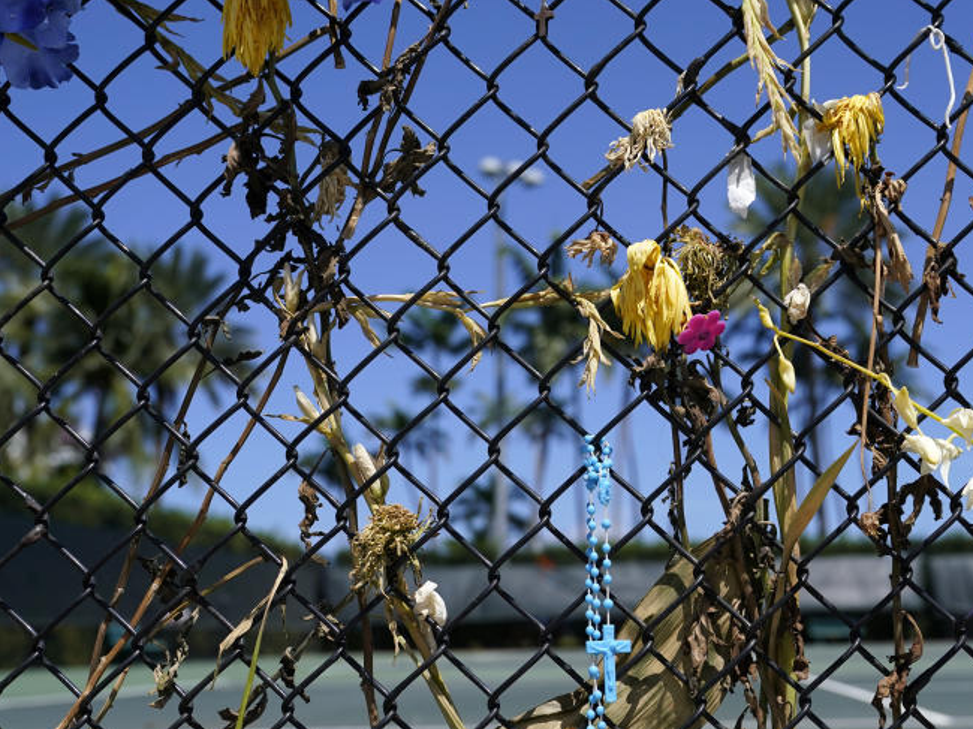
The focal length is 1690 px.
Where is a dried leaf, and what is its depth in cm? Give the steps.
Pixel: (810, 506)
Edges: (779, 569), (853, 443)
Size in pixels = √((853 − 779)² + (569 − 443)²) = 146 px
True size ≈ 10.4 cm
Depth = focal length × true size ÷ size in pixels = 1690 × 10.4 ÷ 146 = 120.4 cm
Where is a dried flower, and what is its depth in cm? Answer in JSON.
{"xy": [764, 51], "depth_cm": 123.1}
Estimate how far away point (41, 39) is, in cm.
126.4
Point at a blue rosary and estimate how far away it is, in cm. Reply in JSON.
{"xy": [601, 604], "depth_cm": 119.5}
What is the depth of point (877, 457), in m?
1.249
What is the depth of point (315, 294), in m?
1.269
